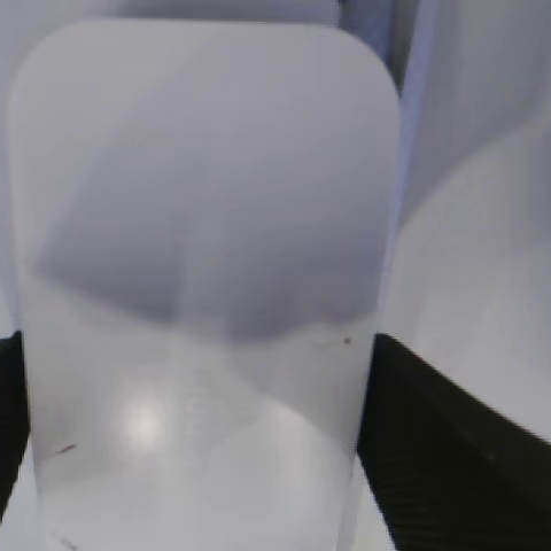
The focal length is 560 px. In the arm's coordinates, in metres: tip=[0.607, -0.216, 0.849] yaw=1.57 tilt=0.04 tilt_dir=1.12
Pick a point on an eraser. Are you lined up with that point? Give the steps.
Eraser: at (204, 253)
Where the gripper would land: (190, 372)
Error right in the image ≈ 0.002 m
Error up in the image ≈ 0.036 m
Image right, in the arm's axes = (cos(yaw), sin(yaw)) = (cos(1.57), sin(1.57)) = (0.001, 1.000)
Image up, in the arm's axes = (-sin(yaw), cos(yaw)) = (-1.000, 0.001)
Move = error right · image right + error up · image up = 0.002 · (0.001, 1.000) + 0.036 · (-1.000, 0.001) = (-0.036, 0.002) m
Target = tip + move = (0.607, -0.216) + (-0.036, 0.002) = (0.571, -0.214) m
Length of the move = √((-0.036)² + 0.002²) = 0.036 m
Lined up (within 0.02 m)? 0.036 ≥ 0.02, so no
